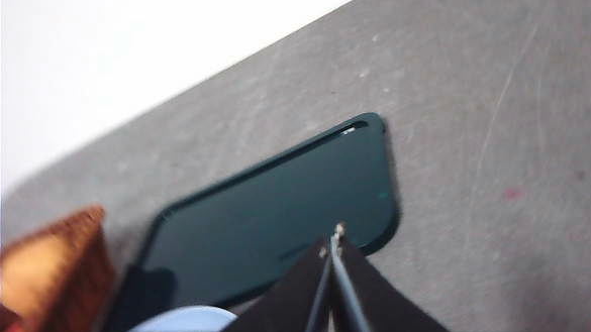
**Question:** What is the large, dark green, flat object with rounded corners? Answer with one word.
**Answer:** Tray

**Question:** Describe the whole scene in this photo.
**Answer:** A dark green rectangular tray with rounded corners lies on a grey surface, seen at a tilt. Part of a pale round dish shows at the bottom edge, and a blurry orange-brown object is at the left. The dark gripper reaches in from the bottom, and the area at the top left is bright white.

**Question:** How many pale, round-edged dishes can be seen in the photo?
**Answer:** There is one pale, round-edged dish in view.

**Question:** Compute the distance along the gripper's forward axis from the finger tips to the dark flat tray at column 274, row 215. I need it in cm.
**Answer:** 22.2 cm

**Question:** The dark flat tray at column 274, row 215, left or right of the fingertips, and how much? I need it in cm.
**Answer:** left 4.7 cm

